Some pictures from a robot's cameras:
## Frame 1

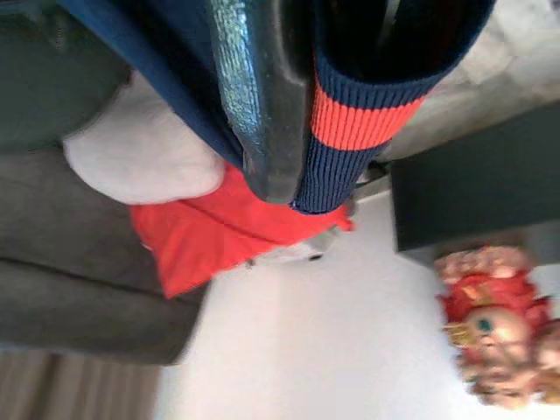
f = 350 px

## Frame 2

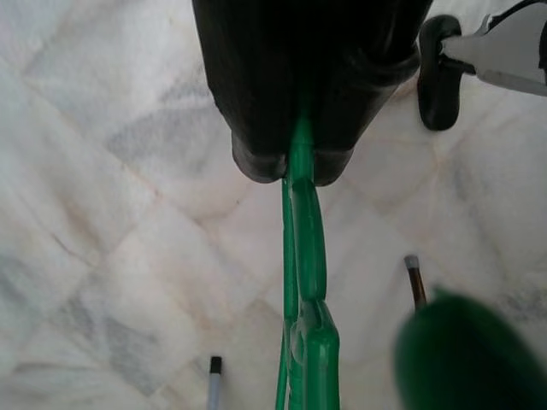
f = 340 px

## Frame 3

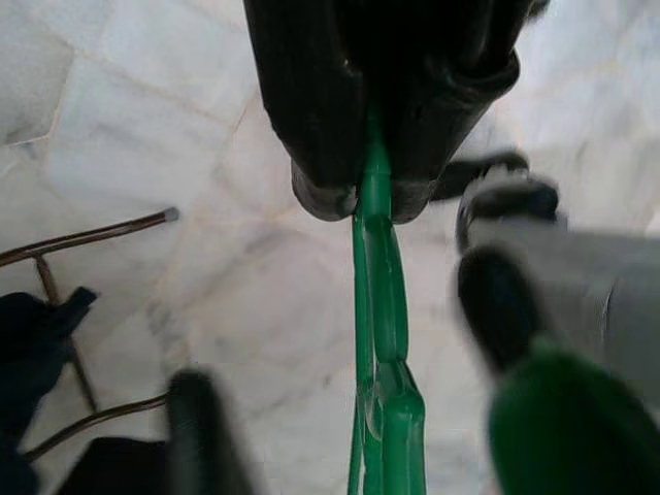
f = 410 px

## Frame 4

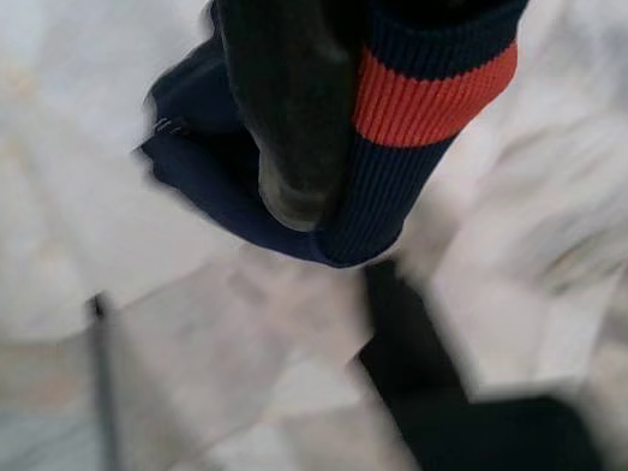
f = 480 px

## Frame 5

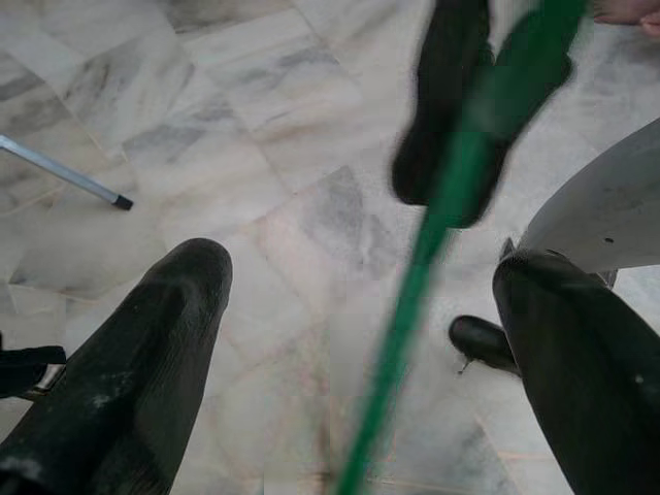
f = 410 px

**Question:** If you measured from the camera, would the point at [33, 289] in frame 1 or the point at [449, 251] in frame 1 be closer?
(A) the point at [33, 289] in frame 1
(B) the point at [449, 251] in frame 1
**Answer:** A

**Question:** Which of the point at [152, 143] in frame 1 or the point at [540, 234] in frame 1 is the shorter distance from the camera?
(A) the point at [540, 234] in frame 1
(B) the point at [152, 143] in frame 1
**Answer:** B

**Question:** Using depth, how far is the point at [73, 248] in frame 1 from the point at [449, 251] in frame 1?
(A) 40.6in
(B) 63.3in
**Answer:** A

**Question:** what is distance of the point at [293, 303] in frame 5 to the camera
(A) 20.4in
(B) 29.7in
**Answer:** B

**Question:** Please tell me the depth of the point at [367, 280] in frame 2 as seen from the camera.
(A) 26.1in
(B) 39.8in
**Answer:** A

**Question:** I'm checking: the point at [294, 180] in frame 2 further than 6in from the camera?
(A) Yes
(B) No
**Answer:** B

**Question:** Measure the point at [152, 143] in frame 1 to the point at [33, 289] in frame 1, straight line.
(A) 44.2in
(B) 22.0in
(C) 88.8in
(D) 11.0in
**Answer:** B

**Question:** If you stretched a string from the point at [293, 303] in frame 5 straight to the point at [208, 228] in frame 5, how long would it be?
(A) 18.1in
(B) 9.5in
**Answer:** B

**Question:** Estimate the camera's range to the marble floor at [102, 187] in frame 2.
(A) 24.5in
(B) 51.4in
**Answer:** A

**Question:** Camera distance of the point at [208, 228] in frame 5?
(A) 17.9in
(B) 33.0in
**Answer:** B

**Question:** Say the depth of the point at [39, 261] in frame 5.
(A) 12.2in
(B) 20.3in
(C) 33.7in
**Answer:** C

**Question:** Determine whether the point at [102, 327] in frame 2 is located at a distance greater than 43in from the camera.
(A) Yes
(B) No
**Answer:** B

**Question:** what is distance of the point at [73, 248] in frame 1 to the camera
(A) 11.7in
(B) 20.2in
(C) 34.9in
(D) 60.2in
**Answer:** C

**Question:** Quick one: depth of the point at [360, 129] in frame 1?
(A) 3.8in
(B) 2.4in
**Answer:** B

